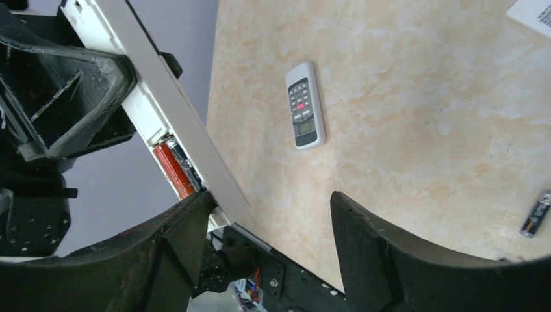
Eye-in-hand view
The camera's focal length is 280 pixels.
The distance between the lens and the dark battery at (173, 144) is fifteen centimetres.
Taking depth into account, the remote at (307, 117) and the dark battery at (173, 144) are thirty centimetres apart.
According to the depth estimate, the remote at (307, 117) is forty-three centimetres from the camera.
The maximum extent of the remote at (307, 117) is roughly thirteen centimetres.
